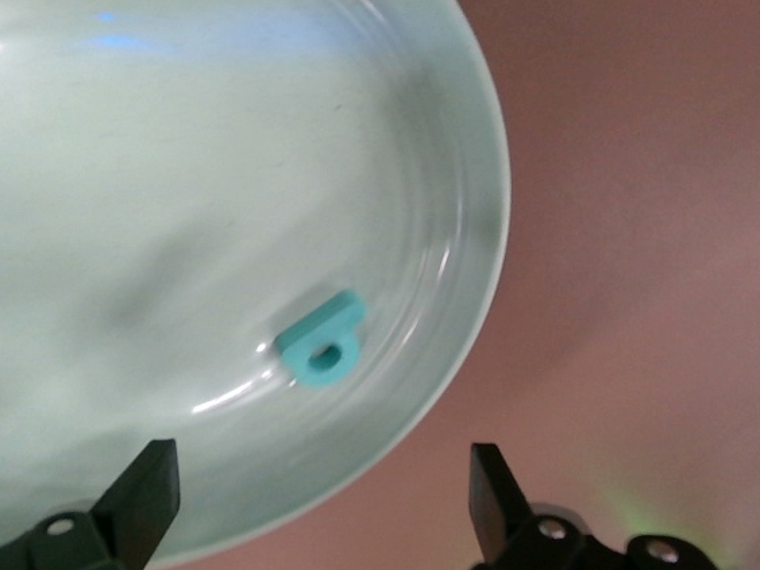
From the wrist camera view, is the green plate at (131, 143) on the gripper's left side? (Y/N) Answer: Y
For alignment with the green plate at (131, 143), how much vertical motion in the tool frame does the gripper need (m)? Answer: 0.094 up
